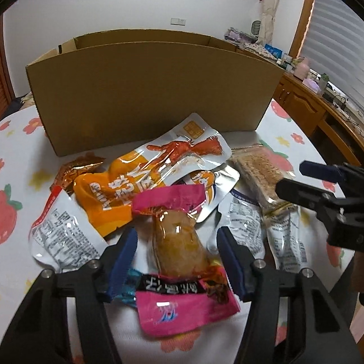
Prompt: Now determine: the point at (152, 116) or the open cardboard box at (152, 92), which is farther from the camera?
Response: point at (152, 116)

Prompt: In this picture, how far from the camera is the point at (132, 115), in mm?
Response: 147

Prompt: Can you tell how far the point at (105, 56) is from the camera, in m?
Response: 0.091

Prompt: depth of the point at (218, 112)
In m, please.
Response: 0.179

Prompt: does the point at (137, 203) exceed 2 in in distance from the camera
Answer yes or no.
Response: Yes

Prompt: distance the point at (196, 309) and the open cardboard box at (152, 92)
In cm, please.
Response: 17.1

